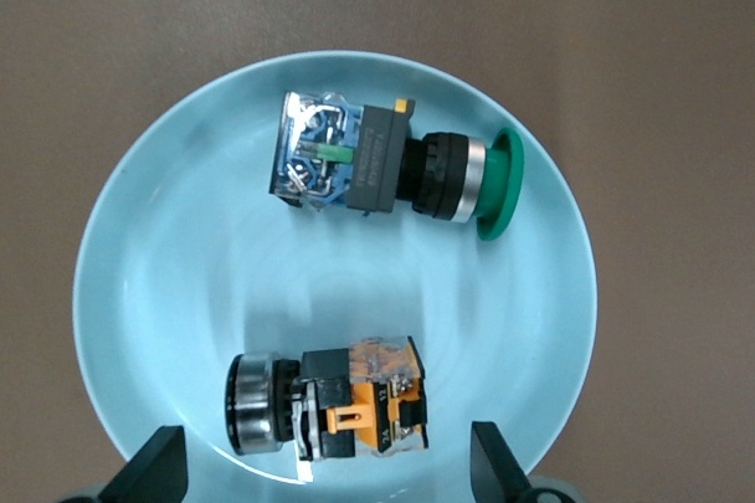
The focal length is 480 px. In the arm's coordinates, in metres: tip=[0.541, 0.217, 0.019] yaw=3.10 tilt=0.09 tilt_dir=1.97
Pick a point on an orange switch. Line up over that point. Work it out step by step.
Orange switch: at (333, 403)
Going straight down, the gripper lands at: (331, 433)
Offset right in the image: about 0.001 m
Offset up in the image: about 0.014 m
Image right, in the arm's axes = (cos(yaw), sin(yaw)) = (cos(3.10), sin(3.10)) = (-0.999, 0.042)
Image up, in the arm's axes = (-sin(yaw), cos(yaw)) = (-0.042, -0.999)
Move = offset right * image right + offset up * image up = 0.001 * (-0.999, 0.042) + 0.014 * (-0.042, -0.999) = (-0.002, -0.014) m
Goal = tip + move = (0.541, 0.217) + (-0.002, -0.014) = (0.539, 0.203) m
Length of the move = sqrt((-0.002)^2 + (-0.014)^2) = 0.014 m
Already lined up (within 0.02 m)? 0.014 < 0.02, so yes
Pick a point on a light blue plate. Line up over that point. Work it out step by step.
Light blue plate: at (184, 272)
Going straight down, the gripper lands at: (331, 433)
Offset right in the image: about -0.054 m
Offset up in the image: about 0.052 m
Image right, in the arm's axes = (cos(yaw), sin(yaw)) = (cos(3.10), sin(3.10)) = (-0.999, 0.042)
Image up, in the arm's axes = (-sin(yaw), cos(yaw)) = (-0.042, -0.999)
Move = offset right * image right + offset up * image up = -0.054 * (-0.999, 0.042) + 0.052 * (-0.042, -0.999) = (0.052, -0.054) m
Goal = tip + move = (0.541, 0.217) + (0.052, -0.054) = (0.593, 0.163) m
Length of the move = sqrt(0.052^2 + (-0.054)^2) = 0.075 m
Already lined up (within 0.02 m)? 0.075 >= 0.02, so no
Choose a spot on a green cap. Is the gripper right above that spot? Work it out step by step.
Green cap: at (499, 186)
Going straight down, the gripper lands at: (331, 433)
Offset right in the image: about 0.057 m
Offset up in the image: about 0.082 m
Image right, in the arm's axes = (cos(yaw), sin(yaw)) = (cos(3.10), sin(3.10)) = (-0.999, 0.042)
Image up, in the arm's axes = (-sin(yaw), cos(yaw)) = (-0.042, -0.999)
Move = offset right * image right + offset up * image up = 0.057 * (-0.999, 0.042) + 0.082 * (-0.042, -0.999) = (-0.060, -0.080) m
Goal = tip + move = (0.541, 0.217) + (-0.060, -0.080) = (0.481, 0.137) m
Length of the move = sqrt((-0.060)^2 + (-0.080)^2) = 0.100 m
Lined up (within 0.02 m)? 0.100 >= 0.02, so no
